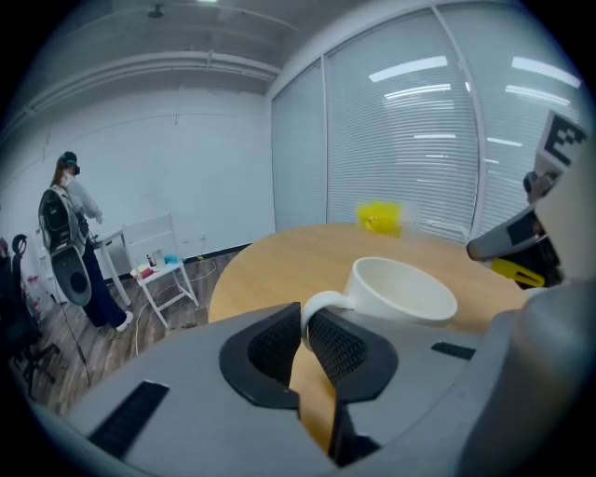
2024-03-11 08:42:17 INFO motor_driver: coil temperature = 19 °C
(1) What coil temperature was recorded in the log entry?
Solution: 19 °C
(2) Which is nearer to the camera, would you say: the cup at pixel (402, 291) or point (250, 218)?
Solution: The cup at pixel (402, 291)
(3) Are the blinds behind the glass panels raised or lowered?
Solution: Lowered
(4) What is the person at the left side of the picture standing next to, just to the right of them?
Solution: It is a white folding chair with some small items on its seat.
(5) Next, the distance between point (304, 204) and point (250, 156).
Solution: 1.19 meters
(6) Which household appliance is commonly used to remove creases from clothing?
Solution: An iron
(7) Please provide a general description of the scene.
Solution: A gripper is positioned at a round wooden table in a room with white walls and large glass panels, with its jaws around the handle of a white mug. Another robotic device and a blurry yellow object appear on the far side and to the right. In the background, a person wearing a headset stands near a white chair on a dark wood-look floor.
